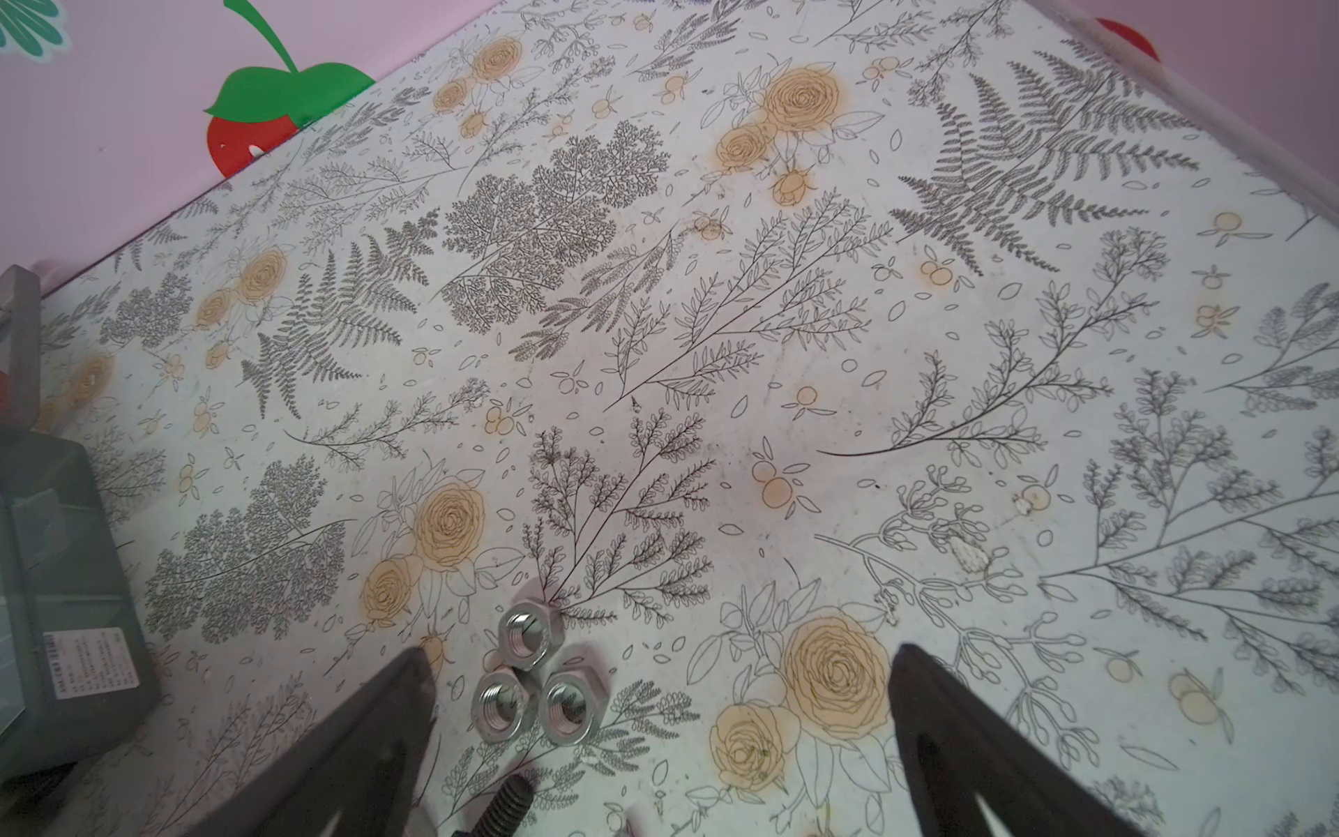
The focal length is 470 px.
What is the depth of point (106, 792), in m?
0.234
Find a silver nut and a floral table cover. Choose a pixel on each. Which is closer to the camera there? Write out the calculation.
Silver nut: pixel (574, 699), depth: about 19.0 cm
Floral table cover: pixel (788, 333), depth: about 22.2 cm
Depths: 19.0 < 22.2
Answer: silver nut
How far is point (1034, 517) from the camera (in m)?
0.175
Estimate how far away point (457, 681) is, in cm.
20.9
